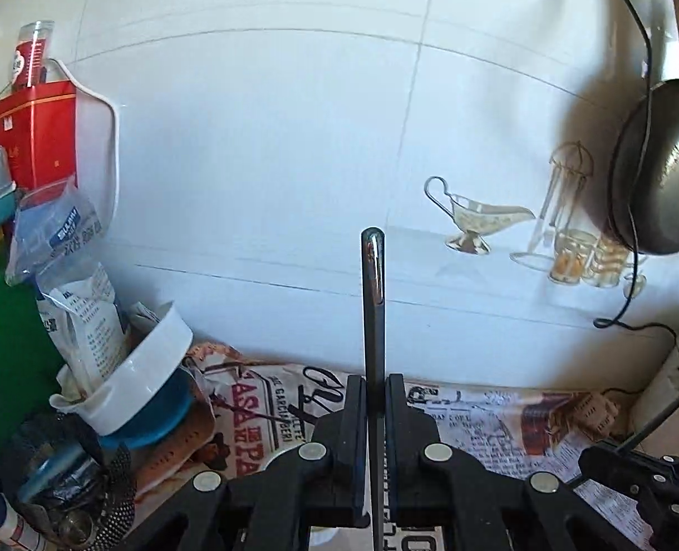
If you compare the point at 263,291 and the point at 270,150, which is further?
the point at 263,291

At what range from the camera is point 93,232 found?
322 millimetres

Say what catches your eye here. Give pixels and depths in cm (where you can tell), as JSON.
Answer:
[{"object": "thin dark metal chopstick", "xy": [373, 297]}, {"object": "newspaper-print tablecloth", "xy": [516, 431], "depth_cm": 44.0}]

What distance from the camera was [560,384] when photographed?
0.457 metres

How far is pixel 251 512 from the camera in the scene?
0.061 meters

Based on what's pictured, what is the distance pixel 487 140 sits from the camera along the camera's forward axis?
0.311 meters

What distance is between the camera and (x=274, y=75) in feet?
0.986

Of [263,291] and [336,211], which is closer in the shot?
[336,211]

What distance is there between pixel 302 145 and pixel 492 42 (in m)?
0.224

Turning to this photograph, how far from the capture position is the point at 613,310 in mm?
386

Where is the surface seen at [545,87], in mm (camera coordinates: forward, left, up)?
(271, -207, 204)

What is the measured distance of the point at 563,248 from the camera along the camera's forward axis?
1.167 ft

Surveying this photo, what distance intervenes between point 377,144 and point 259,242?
172mm

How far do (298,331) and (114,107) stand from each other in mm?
384

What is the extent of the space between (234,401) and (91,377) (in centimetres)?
22.4

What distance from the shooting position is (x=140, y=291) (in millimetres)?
440

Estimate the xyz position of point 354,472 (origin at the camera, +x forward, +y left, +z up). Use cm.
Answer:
(7.2, -0.3, -4.7)

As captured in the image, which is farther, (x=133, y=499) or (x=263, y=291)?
(x=263, y=291)
